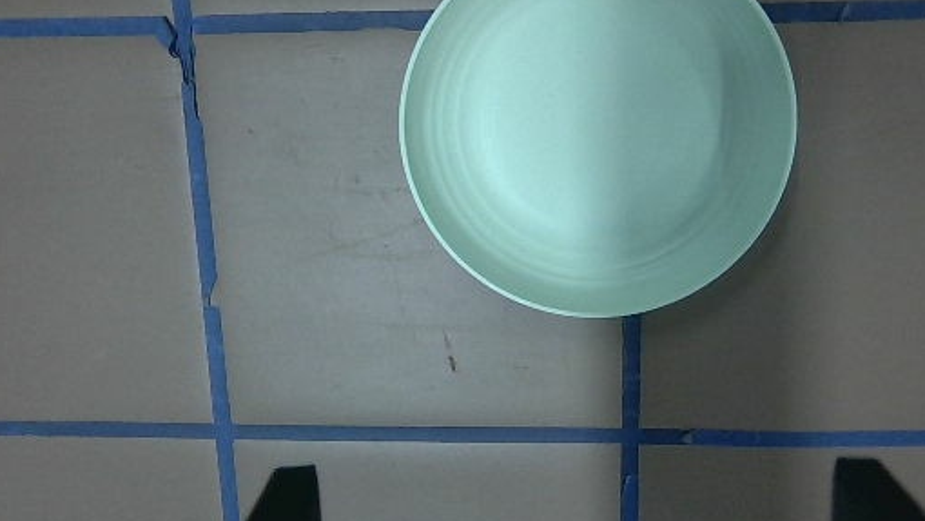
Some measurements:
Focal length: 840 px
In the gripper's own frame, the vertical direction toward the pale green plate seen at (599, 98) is up.
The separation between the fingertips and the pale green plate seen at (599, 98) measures 12.0 inches.
